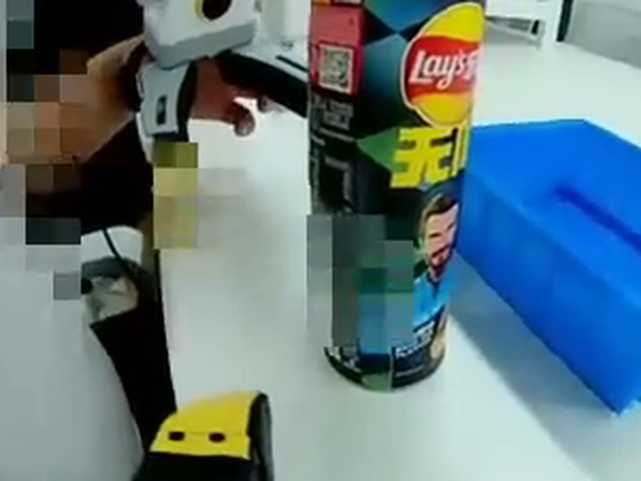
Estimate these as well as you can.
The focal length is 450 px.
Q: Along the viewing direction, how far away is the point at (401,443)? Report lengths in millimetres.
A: 195
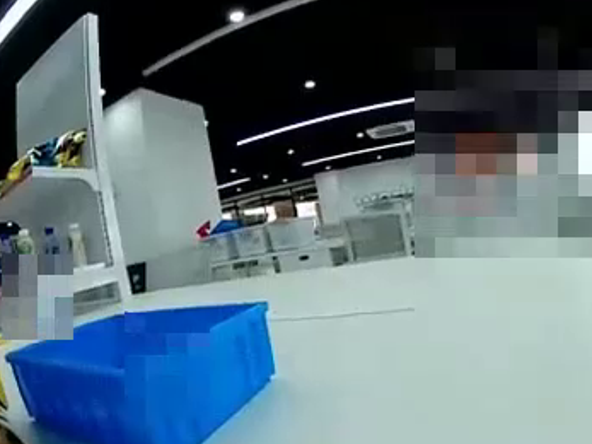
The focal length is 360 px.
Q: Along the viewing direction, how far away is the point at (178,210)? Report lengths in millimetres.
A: 2976
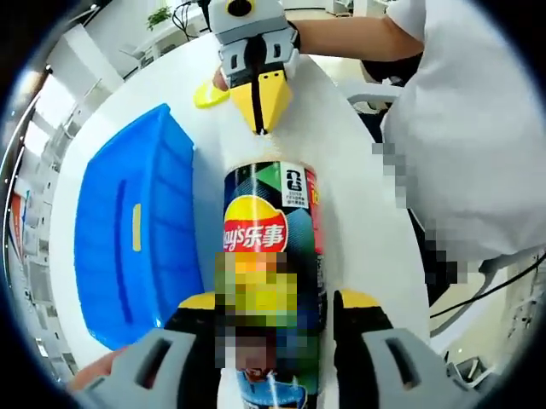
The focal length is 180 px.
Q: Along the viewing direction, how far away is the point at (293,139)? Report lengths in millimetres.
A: 179
